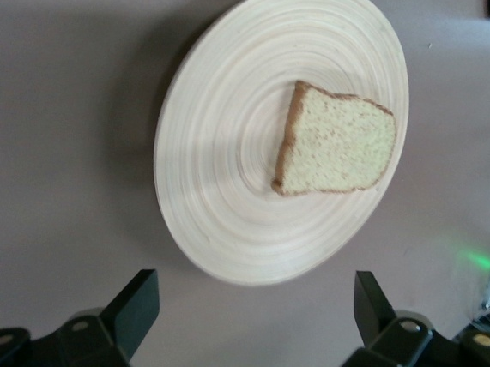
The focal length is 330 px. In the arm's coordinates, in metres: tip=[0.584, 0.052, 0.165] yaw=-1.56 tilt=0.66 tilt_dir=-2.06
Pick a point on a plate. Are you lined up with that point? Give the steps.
Plate: at (313, 32)
Going straight down, the gripper lands at: (170, 193)
Gap right in the image ~ 0.153 m
Gap up in the image ~ 0.117 m
Image right, in the arm's axes = (cos(yaw), sin(yaw)) = (cos(-1.56), sin(-1.56)) = (0.011, -1.000)
Image up, in the arm's axes = (-sin(yaw), cos(yaw)) = (1.000, 0.011)
Move = gap right * image right + gap up * image up = 0.153 * (0.011, -1.000) + 0.117 * (1.000, 0.011) = (0.119, -0.152) m
Target = tip + move = (0.584, 0.052) + (0.119, -0.152) = (0.703, -0.100) m
Length of the move = sqrt(0.119**2 + (-0.152)**2) = 0.193 m
Lined up (within 0.02 m)? 0.193 >= 0.02, so no
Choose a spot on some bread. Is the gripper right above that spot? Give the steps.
Bread: at (340, 135)
Going straight down, the gripper lands at: (170, 193)
Gap right in the image ~ 0.189 m
Gap up in the image ~ 0.011 m
Image right, in the arm's axes = (cos(yaw), sin(yaw)) = (cos(-1.56), sin(-1.56)) = (0.011, -1.000)
Image up, in the arm's axes = (-sin(yaw), cos(yaw)) = (1.000, 0.011)
Move = gap right * image right + gap up * image up = 0.189 * (0.011, -1.000) + 0.011 * (1.000, 0.011) = (0.013, -0.189) m
Target = tip + move = (0.584, 0.052) + (0.013, -0.189) = (0.597, -0.137) m
Length of the move = sqrt(0.013**2 + (-0.189)**2) = 0.189 m
Lined up (within 0.02 m)? 0.189 >= 0.02, so no
